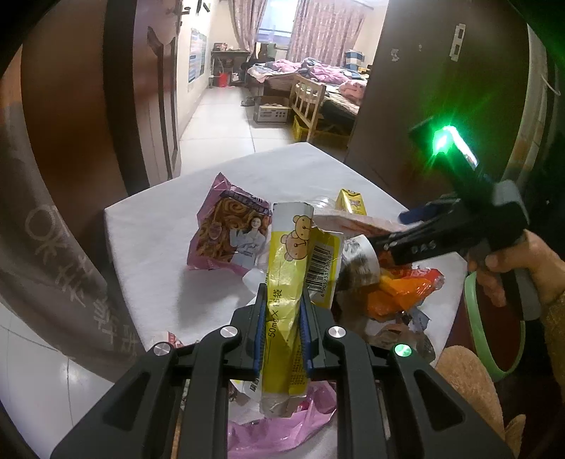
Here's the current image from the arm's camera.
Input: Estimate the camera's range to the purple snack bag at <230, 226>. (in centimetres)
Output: 25.3 centimetres.
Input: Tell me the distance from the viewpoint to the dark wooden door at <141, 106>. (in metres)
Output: 0.370 metres.
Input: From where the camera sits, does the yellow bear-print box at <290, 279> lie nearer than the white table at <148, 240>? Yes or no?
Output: Yes.
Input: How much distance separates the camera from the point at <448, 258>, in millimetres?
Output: 355 millimetres.
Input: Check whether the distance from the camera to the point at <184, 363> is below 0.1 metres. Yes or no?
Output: Yes.
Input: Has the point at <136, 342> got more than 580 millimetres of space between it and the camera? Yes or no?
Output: No.
